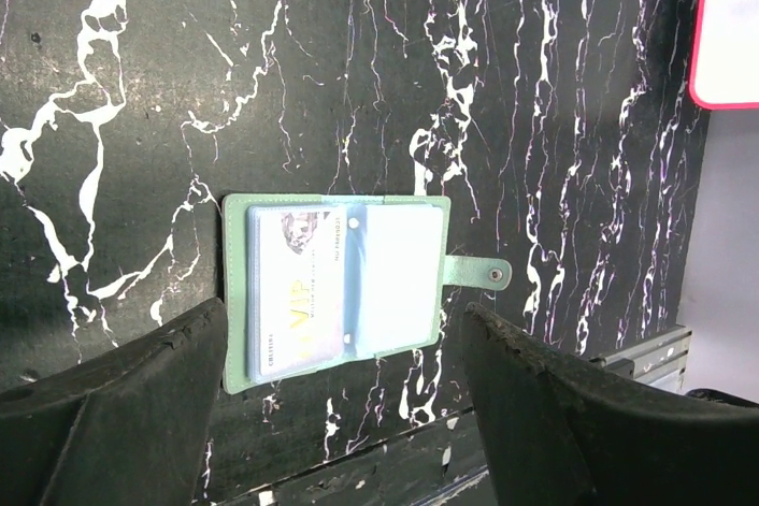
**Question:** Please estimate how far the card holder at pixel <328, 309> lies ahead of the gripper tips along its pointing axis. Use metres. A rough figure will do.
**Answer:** 0.06 m

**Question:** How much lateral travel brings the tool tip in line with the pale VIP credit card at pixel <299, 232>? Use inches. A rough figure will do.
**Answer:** left: 1 in

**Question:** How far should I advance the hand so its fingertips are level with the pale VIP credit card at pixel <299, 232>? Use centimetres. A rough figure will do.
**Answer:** 8 cm

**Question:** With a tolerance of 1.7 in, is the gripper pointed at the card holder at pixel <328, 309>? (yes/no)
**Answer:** no

